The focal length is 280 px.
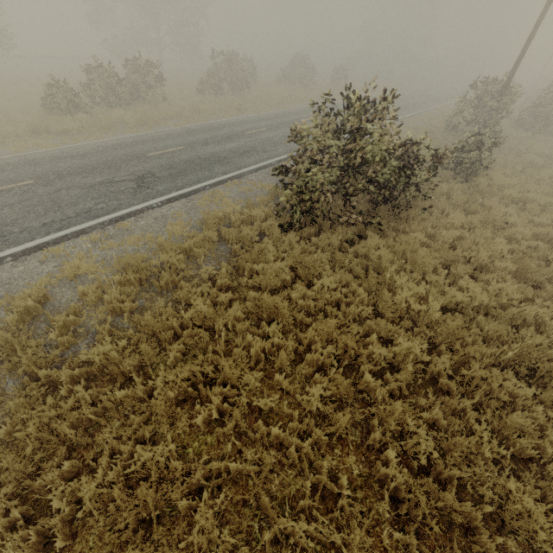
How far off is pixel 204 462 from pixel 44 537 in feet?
5.89

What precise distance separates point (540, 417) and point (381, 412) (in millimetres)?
2395

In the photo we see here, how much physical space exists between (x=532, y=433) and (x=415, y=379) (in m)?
1.61

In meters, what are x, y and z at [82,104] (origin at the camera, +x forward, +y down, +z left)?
(16.27, -10.14, 11.41)

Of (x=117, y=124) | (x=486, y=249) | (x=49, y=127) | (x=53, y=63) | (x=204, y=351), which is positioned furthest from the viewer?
(x=53, y=63)

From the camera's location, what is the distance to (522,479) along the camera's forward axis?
3805 mm

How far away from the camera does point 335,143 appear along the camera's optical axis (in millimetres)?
6938

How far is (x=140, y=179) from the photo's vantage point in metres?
9.70

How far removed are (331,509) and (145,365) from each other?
11.5 ft

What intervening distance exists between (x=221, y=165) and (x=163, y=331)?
826cm

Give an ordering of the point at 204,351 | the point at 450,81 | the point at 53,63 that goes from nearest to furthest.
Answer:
1. the point at 204,351
2. the point at 53,63
3. the point at 450,81

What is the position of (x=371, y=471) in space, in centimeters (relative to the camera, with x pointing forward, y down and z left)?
(377, 266, -130)

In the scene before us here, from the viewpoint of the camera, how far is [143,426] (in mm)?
3842

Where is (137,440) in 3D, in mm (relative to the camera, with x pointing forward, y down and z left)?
(3814, 2259, 1913)

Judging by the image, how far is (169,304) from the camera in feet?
17.9

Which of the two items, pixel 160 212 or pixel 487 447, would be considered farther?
pixel 160 212

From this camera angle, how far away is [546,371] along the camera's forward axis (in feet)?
15.5

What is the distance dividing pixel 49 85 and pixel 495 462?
22.6 meters

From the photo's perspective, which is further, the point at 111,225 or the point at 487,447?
the point at 111,225

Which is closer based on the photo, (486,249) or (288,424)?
(288,424)

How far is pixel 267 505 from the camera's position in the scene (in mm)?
3047
